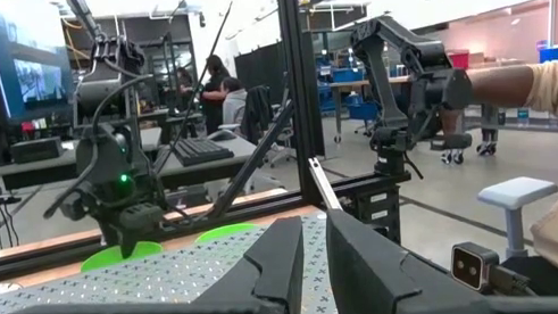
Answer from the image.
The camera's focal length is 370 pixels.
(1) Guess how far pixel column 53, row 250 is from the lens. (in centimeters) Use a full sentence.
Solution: Pixel column 53, row 250 sits 71.0 cm from the camera.
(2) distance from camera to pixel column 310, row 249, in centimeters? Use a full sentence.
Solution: Pixel column 310, row 249 has a depth from the camera of 32.9 cm.
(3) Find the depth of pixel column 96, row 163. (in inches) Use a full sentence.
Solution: The z-distance from the camera to pixel column 96, row 163 is 19.1 in.
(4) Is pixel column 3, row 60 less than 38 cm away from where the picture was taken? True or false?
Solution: false
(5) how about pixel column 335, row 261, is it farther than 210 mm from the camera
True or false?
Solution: false
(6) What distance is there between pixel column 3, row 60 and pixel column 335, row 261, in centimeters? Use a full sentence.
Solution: The vector from pixel column 3, row 60 to pixel column 335, row 261 has a length of 116.7 cm.
